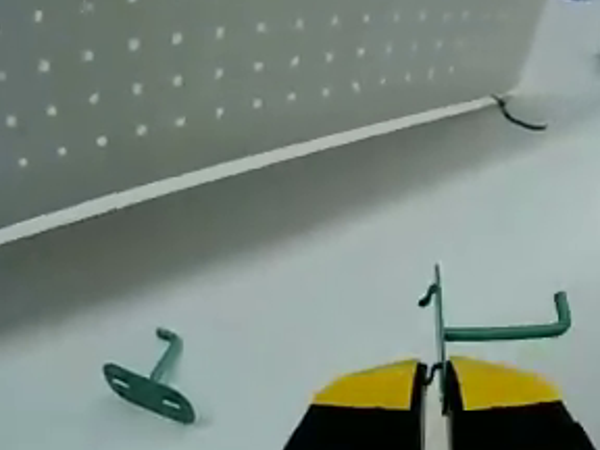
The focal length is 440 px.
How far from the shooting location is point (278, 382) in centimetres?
20.0

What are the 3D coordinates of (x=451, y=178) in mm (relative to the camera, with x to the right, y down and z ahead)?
(113, -34, 315)

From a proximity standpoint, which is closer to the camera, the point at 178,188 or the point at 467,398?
the point at 467,398

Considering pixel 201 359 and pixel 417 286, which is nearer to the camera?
pixel 201 359

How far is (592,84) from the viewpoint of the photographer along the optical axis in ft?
1.618

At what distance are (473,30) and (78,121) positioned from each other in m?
0.312

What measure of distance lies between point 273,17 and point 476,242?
0.189 metres

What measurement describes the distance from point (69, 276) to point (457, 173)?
280mm

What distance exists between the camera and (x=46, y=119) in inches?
8.34

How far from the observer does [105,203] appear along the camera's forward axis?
10.76 inches

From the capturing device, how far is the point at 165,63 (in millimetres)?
227

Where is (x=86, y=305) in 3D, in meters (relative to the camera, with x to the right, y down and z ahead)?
(-0.119, 0.046, 0.219)

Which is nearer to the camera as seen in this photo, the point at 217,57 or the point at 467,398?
the point at 467,398

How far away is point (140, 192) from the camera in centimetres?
28.3

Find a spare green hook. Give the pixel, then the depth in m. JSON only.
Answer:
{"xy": [151, 384], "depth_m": 0.171}

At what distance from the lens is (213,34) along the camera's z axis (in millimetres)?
229

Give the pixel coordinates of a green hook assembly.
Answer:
(503, 332)

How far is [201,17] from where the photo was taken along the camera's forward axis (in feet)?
0.716

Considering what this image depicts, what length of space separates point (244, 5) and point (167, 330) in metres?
0.175
